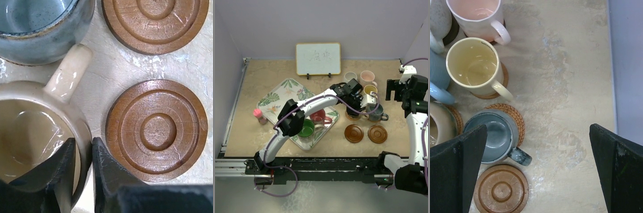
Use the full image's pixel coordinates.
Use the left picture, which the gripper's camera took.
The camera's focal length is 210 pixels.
Query: is the tan cup located at [1, 132] on the gripper's right side
Answer yes or no.
Result: no
Query: Horizontal alignment with the dark grey-blue cup located at [23, 13] requires moving which way, left or right?
Result: Left, as far as I can tell.
Query: What's the camera's distance to the tan cup located at [1, 132], in centimeters?
Result: Depth: 16.6 centimetres.
Query: remaining end effector advance to the dark grey-blue cup located at [23, 13], in centimeters?
Result: Close to 10.9 centimetres.
